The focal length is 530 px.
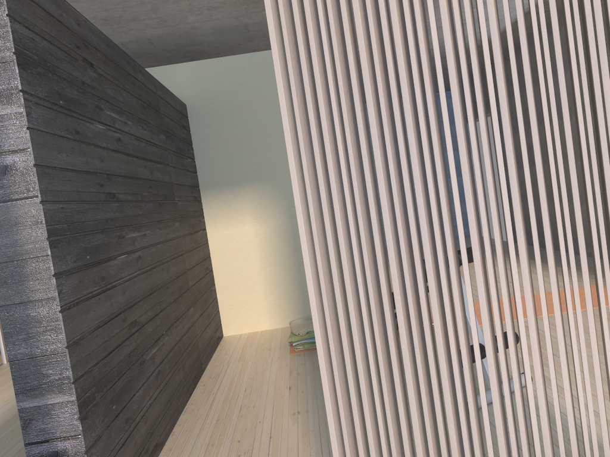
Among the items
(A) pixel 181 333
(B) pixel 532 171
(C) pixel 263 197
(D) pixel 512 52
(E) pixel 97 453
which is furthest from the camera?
(B) pixel 532 171

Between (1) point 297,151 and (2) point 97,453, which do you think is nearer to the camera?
(1) point 297,151

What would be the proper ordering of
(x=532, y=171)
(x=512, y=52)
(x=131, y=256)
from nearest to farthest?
(x=512, y=52) → (x=131, y=256) → (x=532, y=171)

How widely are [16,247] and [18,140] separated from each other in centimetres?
36

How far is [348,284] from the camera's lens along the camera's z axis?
130cm

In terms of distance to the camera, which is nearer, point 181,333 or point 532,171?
point 181,333

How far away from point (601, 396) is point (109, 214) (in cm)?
203

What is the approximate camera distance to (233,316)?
4872 mm

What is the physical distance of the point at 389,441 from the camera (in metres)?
1.36

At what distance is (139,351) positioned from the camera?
100 inches

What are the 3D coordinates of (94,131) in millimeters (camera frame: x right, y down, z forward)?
(-951, -440, 2385)

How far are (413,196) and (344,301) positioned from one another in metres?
0.32

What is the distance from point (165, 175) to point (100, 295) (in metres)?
1.56

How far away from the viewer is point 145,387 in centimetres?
254

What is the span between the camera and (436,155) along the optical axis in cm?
129

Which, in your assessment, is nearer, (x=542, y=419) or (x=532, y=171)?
(x=542, y=419)

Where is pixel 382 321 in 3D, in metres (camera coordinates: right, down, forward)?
(0.20, 0.24, 1.34)

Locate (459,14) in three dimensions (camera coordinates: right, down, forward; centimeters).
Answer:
(37, -52, 128)

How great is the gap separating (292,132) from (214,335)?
11.3 feet

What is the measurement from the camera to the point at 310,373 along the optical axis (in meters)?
3.47

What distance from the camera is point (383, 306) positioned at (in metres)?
1.31

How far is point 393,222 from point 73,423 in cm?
134

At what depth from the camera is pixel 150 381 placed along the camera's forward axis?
2.63 metres
